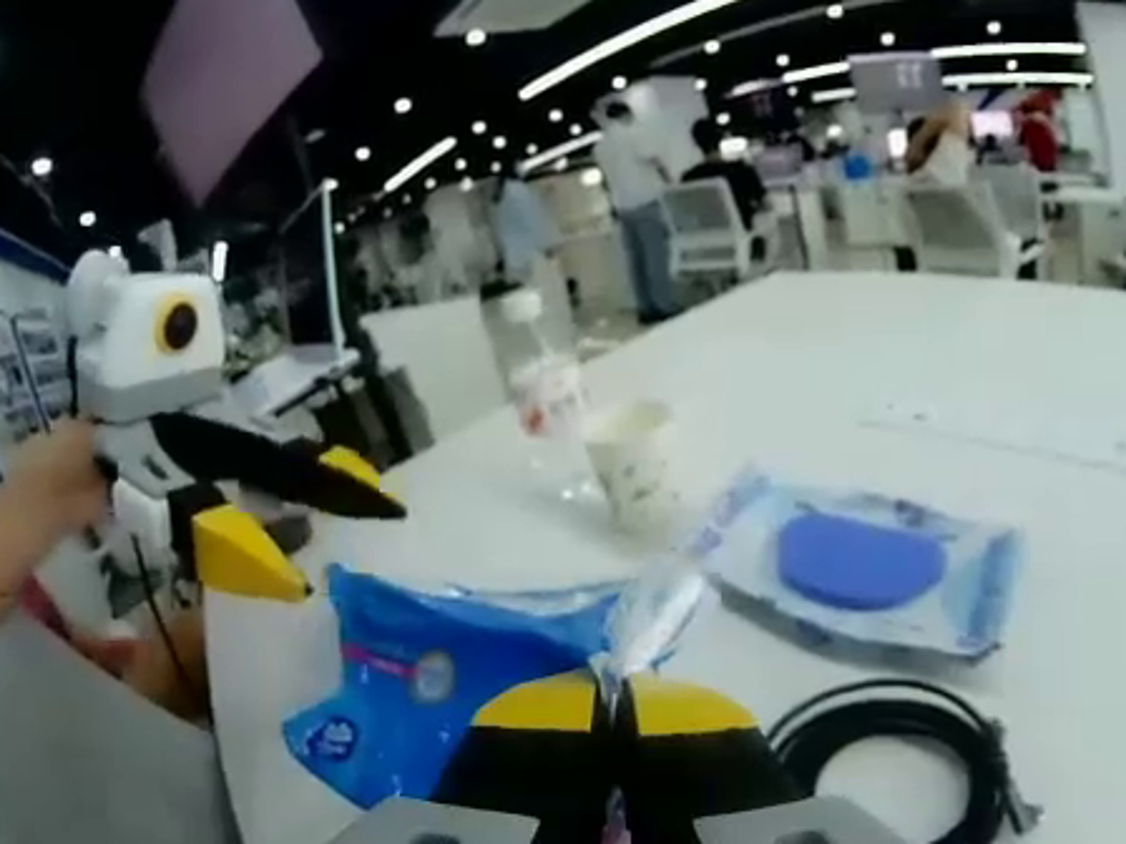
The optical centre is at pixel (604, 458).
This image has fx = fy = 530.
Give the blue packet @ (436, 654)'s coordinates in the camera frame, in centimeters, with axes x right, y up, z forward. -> [-5.4, -6.6, 15.0]
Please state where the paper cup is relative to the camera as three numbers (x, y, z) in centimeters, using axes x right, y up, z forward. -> [1.1, 0.2, 38.6]
